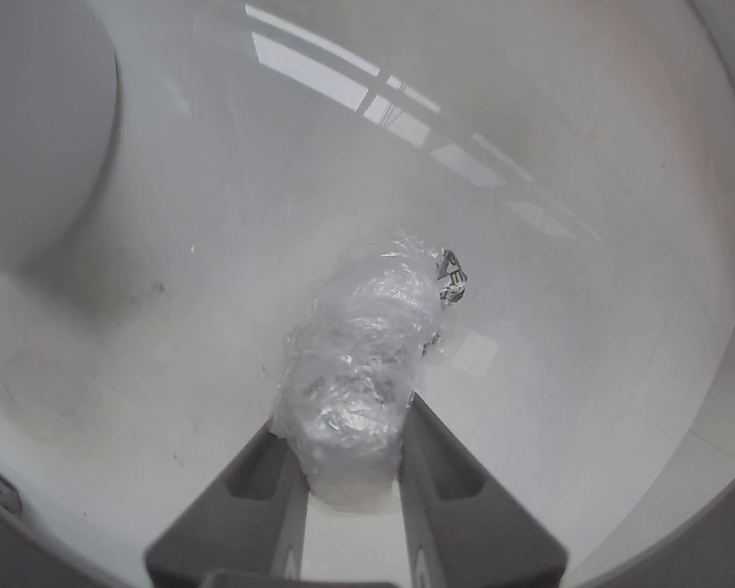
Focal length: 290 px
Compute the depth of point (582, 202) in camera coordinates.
7.0 in
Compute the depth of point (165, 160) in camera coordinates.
4.5 in
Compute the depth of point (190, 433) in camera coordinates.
6.0 in
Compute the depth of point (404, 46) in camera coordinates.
4.8 in
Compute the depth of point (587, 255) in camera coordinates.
7.5 in
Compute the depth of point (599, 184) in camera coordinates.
7.0 in
